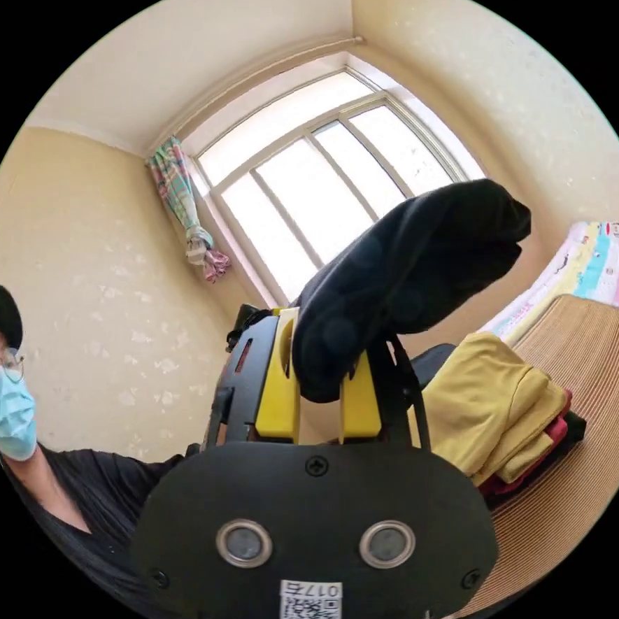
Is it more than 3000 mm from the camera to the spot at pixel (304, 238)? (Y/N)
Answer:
N
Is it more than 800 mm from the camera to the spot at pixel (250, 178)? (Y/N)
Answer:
Y
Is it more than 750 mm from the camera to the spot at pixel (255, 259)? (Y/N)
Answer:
Y
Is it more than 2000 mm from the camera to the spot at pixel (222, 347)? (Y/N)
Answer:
N
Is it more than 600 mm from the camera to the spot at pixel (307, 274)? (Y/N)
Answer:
Y
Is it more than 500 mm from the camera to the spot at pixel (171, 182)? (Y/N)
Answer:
Y
